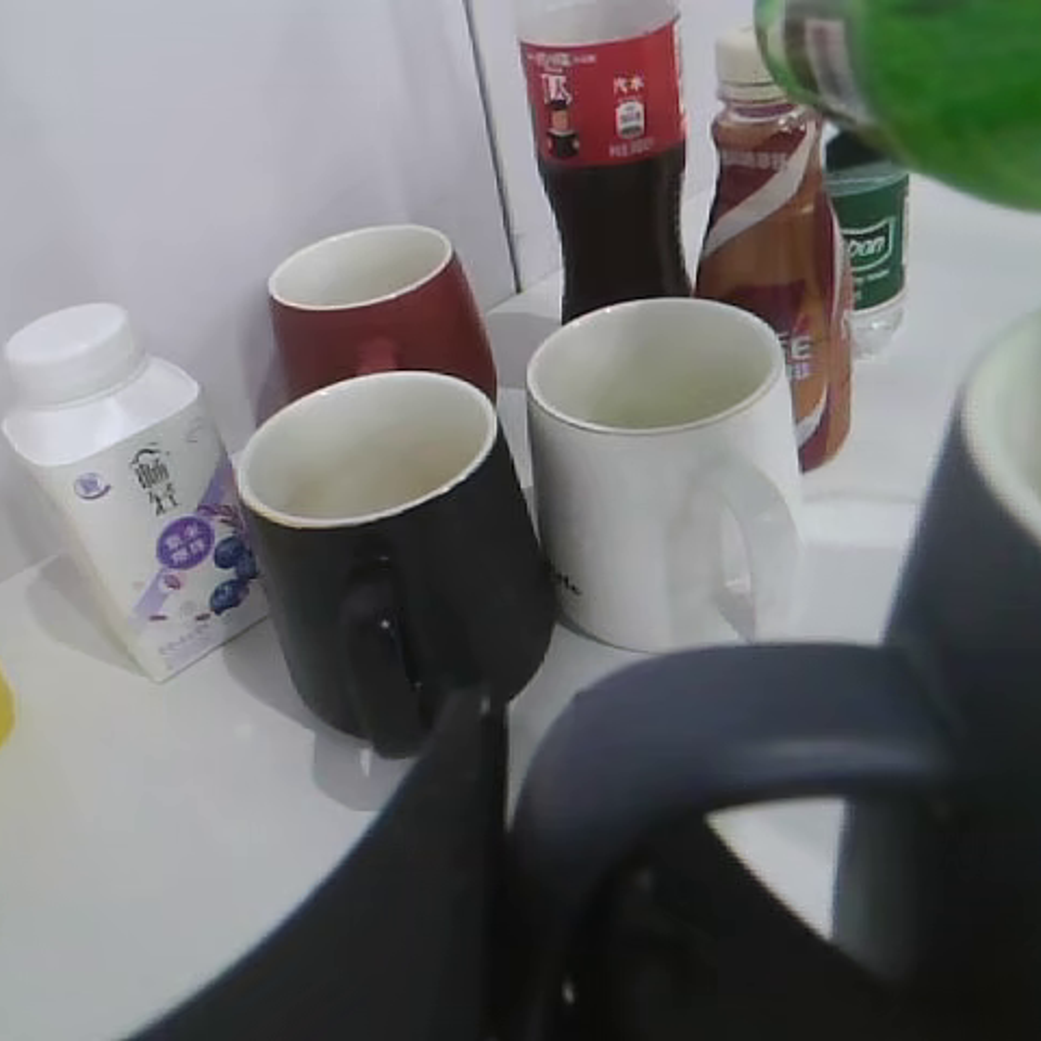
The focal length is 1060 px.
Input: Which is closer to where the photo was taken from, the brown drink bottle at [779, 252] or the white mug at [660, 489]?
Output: The white mug
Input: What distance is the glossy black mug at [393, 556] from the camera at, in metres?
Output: ~0.30 metres
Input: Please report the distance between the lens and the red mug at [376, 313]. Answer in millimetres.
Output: ~421 millimetres
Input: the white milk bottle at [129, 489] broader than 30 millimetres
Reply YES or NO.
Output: YES
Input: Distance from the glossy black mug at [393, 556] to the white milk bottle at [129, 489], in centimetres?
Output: ~11 centimetres
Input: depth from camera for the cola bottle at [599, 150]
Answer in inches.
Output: ~17 inches
